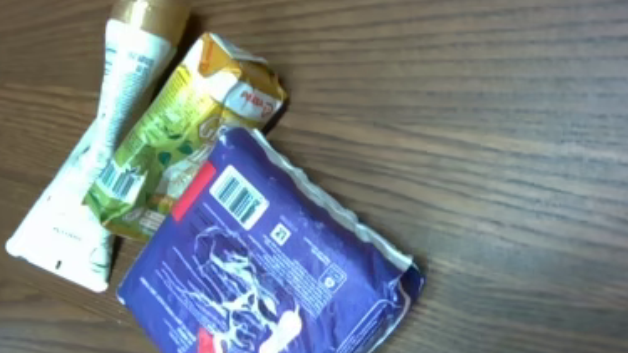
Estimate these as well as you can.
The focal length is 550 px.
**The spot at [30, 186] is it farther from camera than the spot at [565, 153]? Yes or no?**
yes

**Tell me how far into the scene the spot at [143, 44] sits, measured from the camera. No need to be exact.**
Looks like 330 millimeters.

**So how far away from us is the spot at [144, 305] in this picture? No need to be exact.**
Roughly 298 millimeters.

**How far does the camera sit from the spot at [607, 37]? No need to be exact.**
Looks like 276 millimeters.

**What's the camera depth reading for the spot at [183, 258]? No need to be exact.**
Roughly 289 millimeters from the viewpoint.

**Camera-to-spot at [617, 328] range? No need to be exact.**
261 millimeters, roughly.

